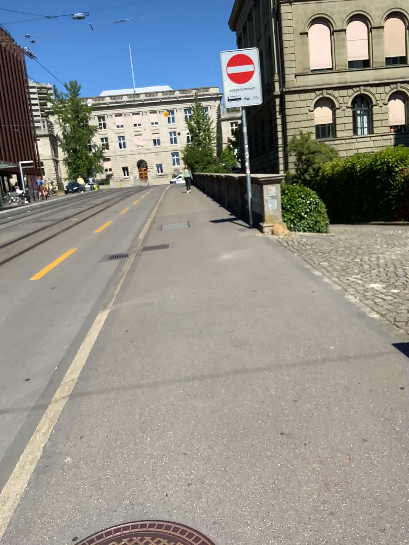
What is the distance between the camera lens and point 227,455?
2.21 meters

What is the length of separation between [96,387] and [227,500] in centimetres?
144

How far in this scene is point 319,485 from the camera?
1.94 metres

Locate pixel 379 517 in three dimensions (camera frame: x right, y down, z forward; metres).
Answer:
(0.67, 0.94, 1.75)

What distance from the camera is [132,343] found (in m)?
3.80

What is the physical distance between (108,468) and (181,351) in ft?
4.50

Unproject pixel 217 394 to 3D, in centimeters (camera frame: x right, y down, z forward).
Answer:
(7, 76, 281)

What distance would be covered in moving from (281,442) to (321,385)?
63 centimetres

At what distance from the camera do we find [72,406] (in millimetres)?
2867

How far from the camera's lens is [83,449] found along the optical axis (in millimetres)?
2410

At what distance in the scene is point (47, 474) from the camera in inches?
88.6

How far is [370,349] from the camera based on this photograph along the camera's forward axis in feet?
10.6

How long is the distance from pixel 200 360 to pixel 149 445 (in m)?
1.02

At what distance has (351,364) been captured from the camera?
3.04 m

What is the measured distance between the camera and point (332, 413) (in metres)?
2.46

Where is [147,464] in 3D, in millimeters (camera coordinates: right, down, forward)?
(-284, 942, 2225)
